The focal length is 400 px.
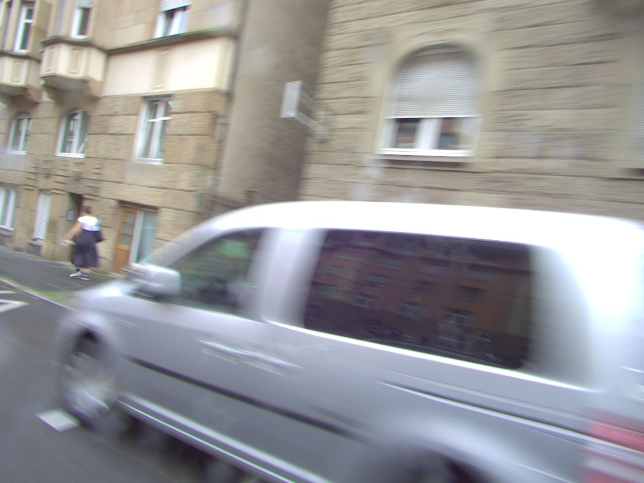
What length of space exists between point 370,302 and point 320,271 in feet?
5.31

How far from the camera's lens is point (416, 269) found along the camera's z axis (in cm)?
182

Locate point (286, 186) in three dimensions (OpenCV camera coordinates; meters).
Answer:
(-1.07, -1.58, 12.09)

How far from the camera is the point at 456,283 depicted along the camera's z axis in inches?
73.2

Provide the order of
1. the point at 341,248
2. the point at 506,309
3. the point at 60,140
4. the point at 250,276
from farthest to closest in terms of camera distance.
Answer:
the point at 60,140 → the point at 250,276 → the point at 341,248 → the point at 506,309

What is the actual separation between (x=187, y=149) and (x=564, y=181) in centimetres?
802

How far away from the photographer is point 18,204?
14191 mm

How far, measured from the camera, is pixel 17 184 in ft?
47.4

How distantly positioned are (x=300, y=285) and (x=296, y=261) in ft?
0.52

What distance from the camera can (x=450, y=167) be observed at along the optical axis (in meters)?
6.33

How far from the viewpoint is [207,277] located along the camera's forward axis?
278 centimetres

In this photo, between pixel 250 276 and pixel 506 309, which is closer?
pixel 506 309

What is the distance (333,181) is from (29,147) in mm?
12625

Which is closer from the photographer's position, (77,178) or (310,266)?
(310,266)

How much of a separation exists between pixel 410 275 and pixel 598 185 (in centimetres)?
487

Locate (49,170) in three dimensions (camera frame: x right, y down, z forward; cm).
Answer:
(-885, -223, 1316)

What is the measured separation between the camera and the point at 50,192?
13385 millimetres

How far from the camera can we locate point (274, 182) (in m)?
11.6

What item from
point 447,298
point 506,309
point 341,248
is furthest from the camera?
point 341,248

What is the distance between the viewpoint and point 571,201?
5.44 metres

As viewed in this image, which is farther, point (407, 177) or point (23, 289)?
point (23, 289)

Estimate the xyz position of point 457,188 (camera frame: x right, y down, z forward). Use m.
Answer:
(2.15, -0.80, 6.26)

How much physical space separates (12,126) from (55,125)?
376 cm
